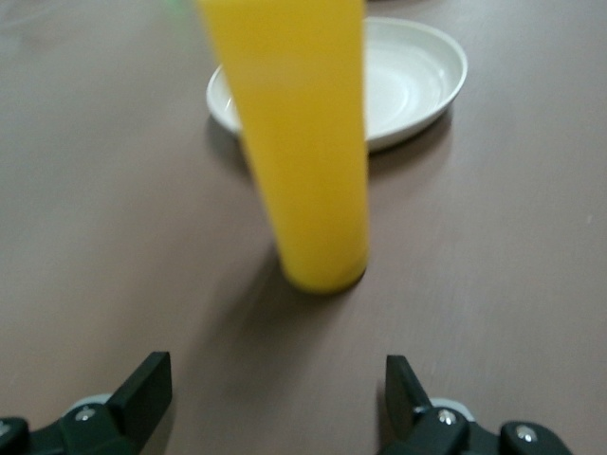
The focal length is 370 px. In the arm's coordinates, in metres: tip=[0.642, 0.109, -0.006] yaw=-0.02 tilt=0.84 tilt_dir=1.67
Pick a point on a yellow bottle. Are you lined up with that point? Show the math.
Yellow bottle: at (289, 54)
Spot straight below the gripper: (281, 362)
Error right in the image ~ 0.024 m
Error up in the image ~ 0.033 m
Image right, in the arm's axes = (cos(yaw), sin(yaw)) = (cos(-0.02), sin(-0.02)) = (1.000, -0.020)
Image up, in the arm's axes = (-sin(yaw), cos(yaw)) = (0.020, 1.000)
Move = error right * image right + error up * image up = 0.024 * (1.000, -0.020) + 0.033 * (0.020, 1.000) = (0.025, 0.033) m
Target = tip + move = (0.642, 0.109) + (0.025, 0.033) = (0.667, 0.142) m
Length of the move = sqrt(0.025**2 + 0.033**2) = 0.041 m
Lined up (within 0.02 m)? 0.041 >= 0.02, so no
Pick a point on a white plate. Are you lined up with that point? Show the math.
White plate: at (415, 65)
Spot straight below the gripper: (281, 362)
Error right in the image ~ 0.108 m
Error up in the image ~ 0.239 m
Image right, in the arm's axes = (cos(yaw), sin(yaw)) = (cos(-0.02), sin(-0.02)) = (1.000, -0.020)
Image up, in the arm's axes = (-sin(yaw), cos(yaw)) = (0.020, 1.000)
Move = error right * image right + error up * image up = 0.108 * (1.000, -0.020) + 0.239 * (0.020, 1.000) = (0.113, 0.237) m
Target = tip + move = (0.642, 0.109) + (0.113, 0.237) = (0.755, 0.346) m
Length of the move = sqrt(0.113**2 + 0.237**2) = 0.263 m
Lined up (within 0.02 m)? 0.263 >= 0.02, so no
